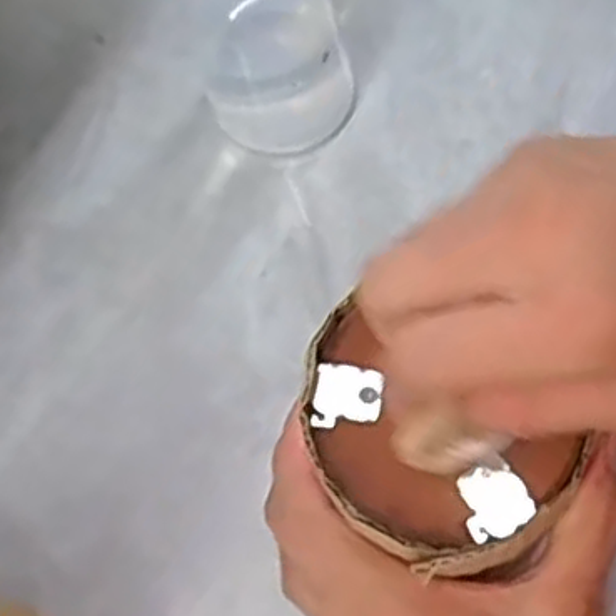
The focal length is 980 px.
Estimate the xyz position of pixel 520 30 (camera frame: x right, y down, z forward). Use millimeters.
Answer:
(98, -129, 438)

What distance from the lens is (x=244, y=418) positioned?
1.283ft

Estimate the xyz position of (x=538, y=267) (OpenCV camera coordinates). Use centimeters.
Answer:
(5.1, -0.9, 21.5)

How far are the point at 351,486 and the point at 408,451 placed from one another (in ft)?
0.077

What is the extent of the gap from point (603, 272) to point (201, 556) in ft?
0.715

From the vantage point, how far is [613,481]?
0.965ft

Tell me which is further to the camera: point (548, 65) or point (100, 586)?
point (548, 65)

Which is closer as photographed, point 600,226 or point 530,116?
point 600,226

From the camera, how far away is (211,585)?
0.371m

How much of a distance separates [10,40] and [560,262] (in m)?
0.347

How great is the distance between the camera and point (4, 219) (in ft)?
1.436

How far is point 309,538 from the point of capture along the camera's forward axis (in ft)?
0.964

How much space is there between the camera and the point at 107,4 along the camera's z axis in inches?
18.53

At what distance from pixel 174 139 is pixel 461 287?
0.798ft

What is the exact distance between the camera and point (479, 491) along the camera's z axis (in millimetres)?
274

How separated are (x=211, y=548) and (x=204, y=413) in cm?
5.1

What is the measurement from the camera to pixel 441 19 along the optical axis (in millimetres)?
445

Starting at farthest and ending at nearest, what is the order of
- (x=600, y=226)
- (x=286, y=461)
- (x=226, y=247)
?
(x=226, y=247), (x=286, y=461), (x=600, y=226)

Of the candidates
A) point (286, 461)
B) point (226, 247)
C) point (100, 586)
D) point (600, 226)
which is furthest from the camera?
point (226, 247)

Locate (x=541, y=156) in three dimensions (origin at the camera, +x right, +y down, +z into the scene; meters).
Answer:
(0.057, -0.037, 0.233)

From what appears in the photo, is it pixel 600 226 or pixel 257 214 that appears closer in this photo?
pixel 600 226

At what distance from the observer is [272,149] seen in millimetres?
427

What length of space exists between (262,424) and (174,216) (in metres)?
0.101
